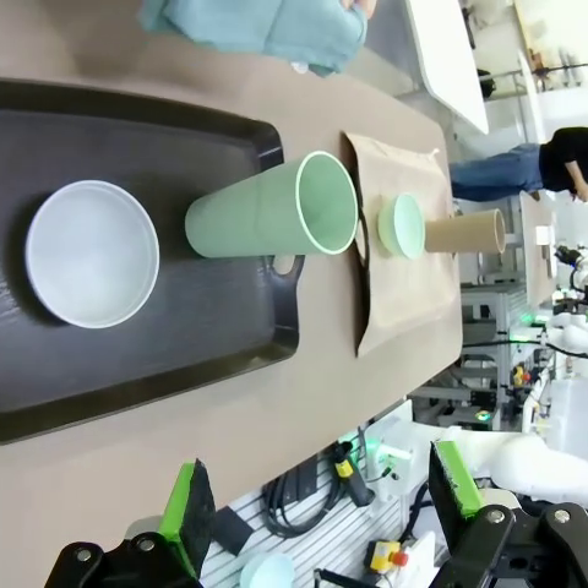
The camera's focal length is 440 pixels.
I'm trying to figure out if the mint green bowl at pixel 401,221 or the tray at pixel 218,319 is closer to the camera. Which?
Should be the tray.
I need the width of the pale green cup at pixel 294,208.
Best guess: 7.5 cm.
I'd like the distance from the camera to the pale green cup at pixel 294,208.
I'd say 34.0 cm.
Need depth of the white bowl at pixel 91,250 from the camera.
Approximately 35.8 cm.
